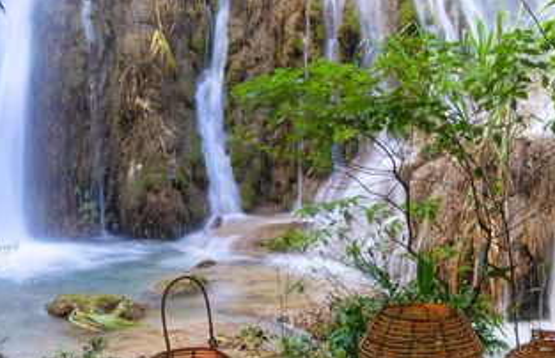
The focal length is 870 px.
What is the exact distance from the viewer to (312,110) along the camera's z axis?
4.03 metres

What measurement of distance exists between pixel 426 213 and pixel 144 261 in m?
7.43

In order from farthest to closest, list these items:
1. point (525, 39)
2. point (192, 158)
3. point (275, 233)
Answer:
point (192, 158) → point (275, 233) → point (525, 39)

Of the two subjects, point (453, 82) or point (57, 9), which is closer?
point (453, 82)

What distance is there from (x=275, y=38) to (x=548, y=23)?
969cm

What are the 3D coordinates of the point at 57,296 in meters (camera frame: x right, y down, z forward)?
(-2.37, 1.28, 9.76)

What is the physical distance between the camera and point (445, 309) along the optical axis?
79.6 inches

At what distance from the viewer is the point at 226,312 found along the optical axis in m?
8.82

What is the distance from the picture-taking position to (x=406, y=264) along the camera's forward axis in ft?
26.1

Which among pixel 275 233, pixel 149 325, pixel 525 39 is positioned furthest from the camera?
pixel 275 233

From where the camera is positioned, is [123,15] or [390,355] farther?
[123,15]

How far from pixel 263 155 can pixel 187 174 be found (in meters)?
1.29

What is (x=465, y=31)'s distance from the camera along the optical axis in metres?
4.84

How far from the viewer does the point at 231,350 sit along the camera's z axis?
287 inches

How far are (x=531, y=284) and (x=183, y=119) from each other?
846cm

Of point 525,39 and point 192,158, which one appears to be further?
point 192,158

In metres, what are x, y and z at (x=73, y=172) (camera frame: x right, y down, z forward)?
(-3.37, -0.11, 14.89)

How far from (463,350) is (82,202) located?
13.2m

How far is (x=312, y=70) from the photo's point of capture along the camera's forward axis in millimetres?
4042

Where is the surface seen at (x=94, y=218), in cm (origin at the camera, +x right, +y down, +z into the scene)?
(-298, 65, 1467)

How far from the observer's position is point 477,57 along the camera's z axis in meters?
4.51

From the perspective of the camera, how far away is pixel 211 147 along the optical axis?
14498mm

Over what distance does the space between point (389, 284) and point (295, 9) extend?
946 centimetres
